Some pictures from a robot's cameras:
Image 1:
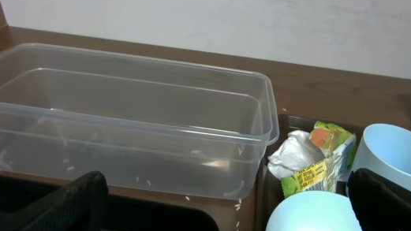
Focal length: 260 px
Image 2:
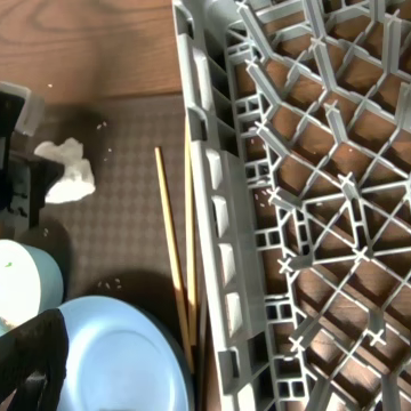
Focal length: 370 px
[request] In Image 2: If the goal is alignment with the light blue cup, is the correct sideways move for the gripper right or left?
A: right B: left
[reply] B
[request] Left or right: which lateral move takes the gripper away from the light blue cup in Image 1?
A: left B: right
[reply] A
